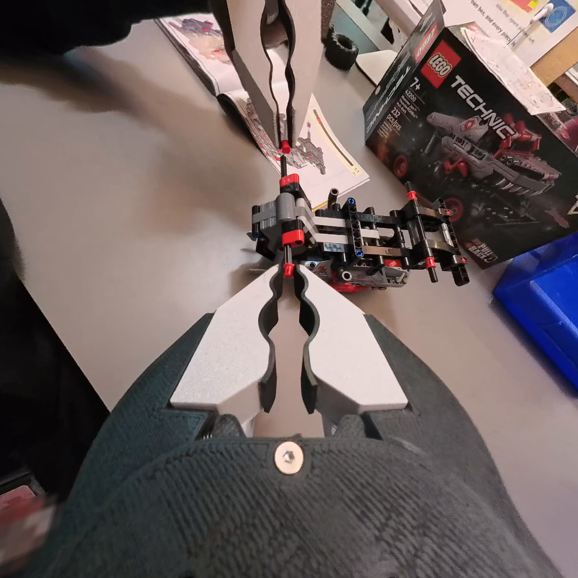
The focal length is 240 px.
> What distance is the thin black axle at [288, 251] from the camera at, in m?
0.160 metres, roughly.
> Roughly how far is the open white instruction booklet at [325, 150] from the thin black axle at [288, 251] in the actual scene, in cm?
Looks like 25.1 centimetres.
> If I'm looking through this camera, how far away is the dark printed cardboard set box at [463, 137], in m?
0.291 metres, roughly.
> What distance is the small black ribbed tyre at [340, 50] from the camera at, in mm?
Roughly 408 millimetres.
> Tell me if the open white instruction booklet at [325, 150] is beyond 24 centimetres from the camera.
Yes.
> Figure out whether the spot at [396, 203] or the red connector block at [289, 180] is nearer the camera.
I'd say the red connector block at [289, 180].
